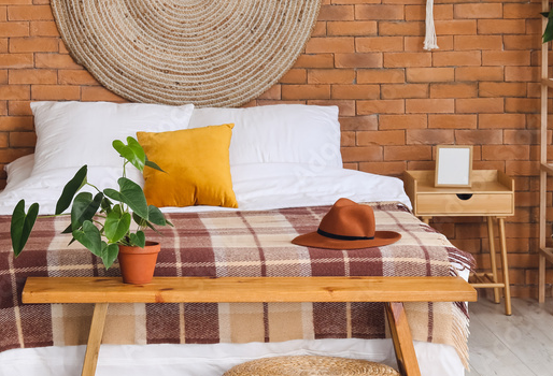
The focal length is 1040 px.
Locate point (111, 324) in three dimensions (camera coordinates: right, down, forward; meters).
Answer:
(-0.54, 0.45, 3.42)

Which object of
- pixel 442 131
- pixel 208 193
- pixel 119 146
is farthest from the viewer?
pixel 442 131

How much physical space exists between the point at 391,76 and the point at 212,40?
2.83ft

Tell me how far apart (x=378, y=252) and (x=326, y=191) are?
850 millimetres

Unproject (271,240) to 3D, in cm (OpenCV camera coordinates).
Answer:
(-2, 18, 363)

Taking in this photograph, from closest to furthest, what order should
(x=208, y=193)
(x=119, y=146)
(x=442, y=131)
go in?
(x=119, y=146) → (x=208, y=193) → (x=442, y=131)

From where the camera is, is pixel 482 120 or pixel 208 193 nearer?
pixel 208 193

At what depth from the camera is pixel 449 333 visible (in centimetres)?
348

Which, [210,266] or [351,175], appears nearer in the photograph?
[210,266]

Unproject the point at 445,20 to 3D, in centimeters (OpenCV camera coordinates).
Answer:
(80, -79, 494)

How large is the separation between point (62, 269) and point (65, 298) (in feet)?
0.92

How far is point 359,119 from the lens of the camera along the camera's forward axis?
16.3 ft

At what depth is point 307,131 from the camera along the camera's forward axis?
459 centimetres

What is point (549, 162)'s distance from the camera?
5.07m

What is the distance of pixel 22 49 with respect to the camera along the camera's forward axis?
4.80 metres

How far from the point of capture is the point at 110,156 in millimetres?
4387

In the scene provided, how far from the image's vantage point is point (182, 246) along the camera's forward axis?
139 inches

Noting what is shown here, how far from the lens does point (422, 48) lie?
195 inches

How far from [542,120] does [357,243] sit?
1785 millimetres

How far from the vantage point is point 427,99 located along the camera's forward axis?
16.3ft

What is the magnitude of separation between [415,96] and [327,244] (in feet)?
5.35

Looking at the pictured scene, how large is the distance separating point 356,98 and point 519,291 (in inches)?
48.2

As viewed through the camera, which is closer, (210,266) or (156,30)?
(210,266)
